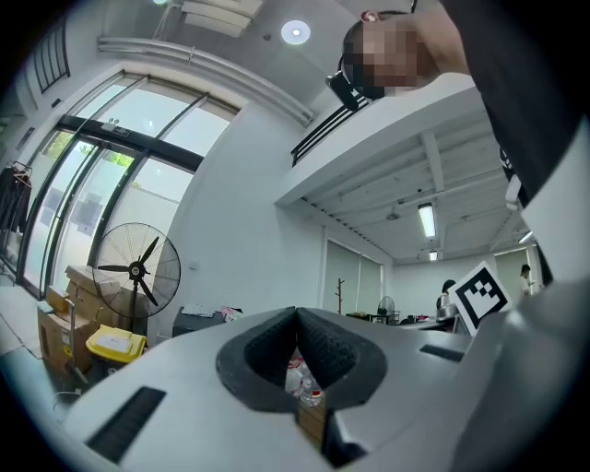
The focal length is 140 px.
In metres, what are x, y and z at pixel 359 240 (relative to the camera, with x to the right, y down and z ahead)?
(1.827, 0.106, 3.752)

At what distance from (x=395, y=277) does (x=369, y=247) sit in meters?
2.915

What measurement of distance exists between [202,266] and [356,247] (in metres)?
3.512

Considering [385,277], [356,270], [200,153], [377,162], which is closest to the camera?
[377,162]

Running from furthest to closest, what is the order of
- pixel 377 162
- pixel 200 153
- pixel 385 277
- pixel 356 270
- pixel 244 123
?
pixel 385 277, pixel 356 270, pixel 244 123, pixel 200 153, pixel 377 162

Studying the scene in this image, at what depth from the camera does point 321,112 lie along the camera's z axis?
8.942ft

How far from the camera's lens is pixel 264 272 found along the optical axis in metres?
1.940

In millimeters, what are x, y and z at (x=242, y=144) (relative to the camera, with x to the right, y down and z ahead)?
(-904, -1610, 2085)

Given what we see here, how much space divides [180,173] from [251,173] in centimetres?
115.4

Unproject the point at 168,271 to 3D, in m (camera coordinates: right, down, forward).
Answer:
(-1.342, 0.373, 1.154)

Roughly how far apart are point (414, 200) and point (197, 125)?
13.835 ft

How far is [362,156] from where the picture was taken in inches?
46.12

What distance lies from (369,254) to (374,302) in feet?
6.172

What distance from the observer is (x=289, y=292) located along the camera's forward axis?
2.142m

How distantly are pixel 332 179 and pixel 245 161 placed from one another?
1.425m

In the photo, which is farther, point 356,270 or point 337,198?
point 356,270

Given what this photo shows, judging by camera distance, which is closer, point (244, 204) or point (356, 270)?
point (244, 204)

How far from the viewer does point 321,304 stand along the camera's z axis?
2.454m

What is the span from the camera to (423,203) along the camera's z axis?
6.296 ft

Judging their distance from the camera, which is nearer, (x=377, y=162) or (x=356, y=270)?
(x=377, y=162)

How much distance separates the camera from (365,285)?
4.001 meters

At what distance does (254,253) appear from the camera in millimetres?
1905

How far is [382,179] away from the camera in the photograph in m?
1.759
